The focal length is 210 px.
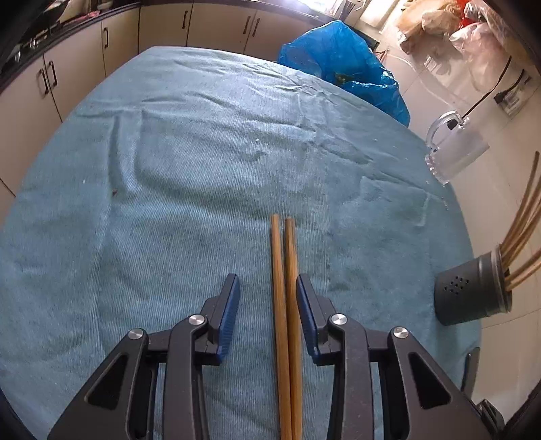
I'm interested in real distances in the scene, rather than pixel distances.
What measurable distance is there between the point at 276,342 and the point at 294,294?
3.5 cm

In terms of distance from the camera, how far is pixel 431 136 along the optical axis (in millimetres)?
290

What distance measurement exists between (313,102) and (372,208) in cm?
17.6

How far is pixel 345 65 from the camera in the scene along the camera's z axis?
470 millimetres

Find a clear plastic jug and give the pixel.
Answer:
(453, 148)

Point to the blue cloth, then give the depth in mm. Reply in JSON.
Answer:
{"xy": [189, 175], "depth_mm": 148}

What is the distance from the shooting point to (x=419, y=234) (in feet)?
0.699

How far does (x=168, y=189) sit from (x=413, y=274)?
9.84 inches

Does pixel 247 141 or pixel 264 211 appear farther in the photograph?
pixel 247 141

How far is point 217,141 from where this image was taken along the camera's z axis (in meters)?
0.171

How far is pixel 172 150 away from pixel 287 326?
16.1cm

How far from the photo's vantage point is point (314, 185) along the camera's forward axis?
183mm

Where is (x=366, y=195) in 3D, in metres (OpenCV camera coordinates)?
(0.105, -0.034, 0.203)

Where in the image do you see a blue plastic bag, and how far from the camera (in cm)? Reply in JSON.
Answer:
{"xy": [341, 67], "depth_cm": 47.8}

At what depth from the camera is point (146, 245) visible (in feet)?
0.387

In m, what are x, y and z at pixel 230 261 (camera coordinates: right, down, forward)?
(-0.025, 0.023, 0.132)

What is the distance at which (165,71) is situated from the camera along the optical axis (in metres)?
0.200

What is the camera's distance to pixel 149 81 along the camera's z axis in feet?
0.604

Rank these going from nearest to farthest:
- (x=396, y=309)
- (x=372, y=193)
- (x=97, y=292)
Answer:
1. (x=97, y=292)
2. (x=396, y=309)
3. (x=372, y=193)

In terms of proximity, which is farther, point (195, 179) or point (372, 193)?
point (372, 193)
